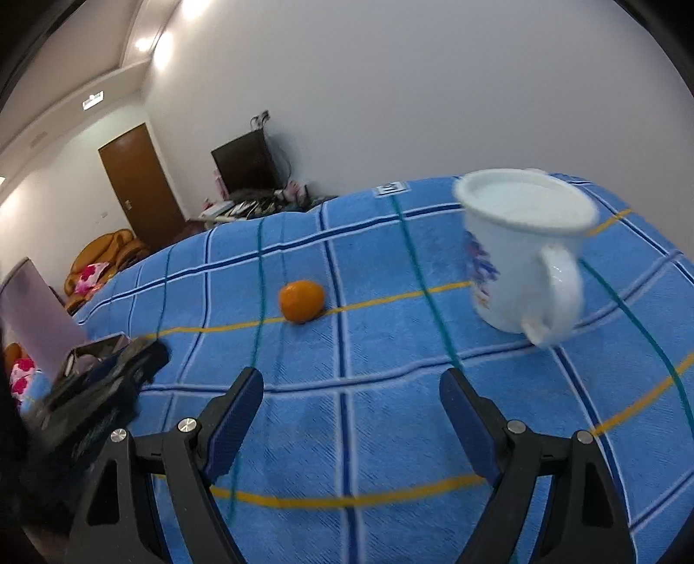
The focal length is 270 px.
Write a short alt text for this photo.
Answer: Open gripper facing a fruit and a mug on a blue checked cloth
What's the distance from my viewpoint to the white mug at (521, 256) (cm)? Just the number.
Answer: 12.4
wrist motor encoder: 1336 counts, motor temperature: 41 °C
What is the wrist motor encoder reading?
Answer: 1336 counts
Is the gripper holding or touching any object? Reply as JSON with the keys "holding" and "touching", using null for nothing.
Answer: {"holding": null, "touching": null}
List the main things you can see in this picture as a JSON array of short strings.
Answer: ["gripper fingers", "orange fruit", "white lidded mug", "blue checked cloth", "black screen", "brown door", "brown armchair", "pink and white cushion", "ceiling lights"]
